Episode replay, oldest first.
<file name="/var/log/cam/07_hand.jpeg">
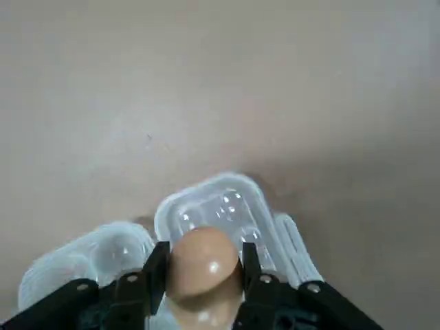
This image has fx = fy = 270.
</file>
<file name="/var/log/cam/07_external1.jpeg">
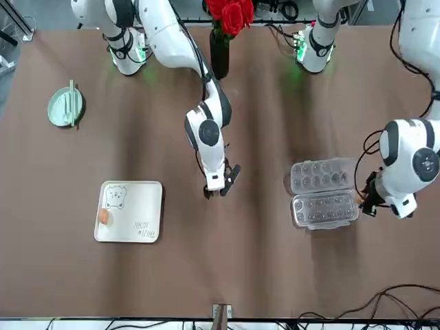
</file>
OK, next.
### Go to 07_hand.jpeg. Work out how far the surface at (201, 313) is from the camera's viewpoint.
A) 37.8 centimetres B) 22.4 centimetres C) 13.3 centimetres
C

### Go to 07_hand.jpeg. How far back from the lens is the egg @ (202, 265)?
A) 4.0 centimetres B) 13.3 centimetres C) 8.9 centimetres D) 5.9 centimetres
B

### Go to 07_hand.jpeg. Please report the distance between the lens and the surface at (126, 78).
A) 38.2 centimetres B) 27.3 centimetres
B

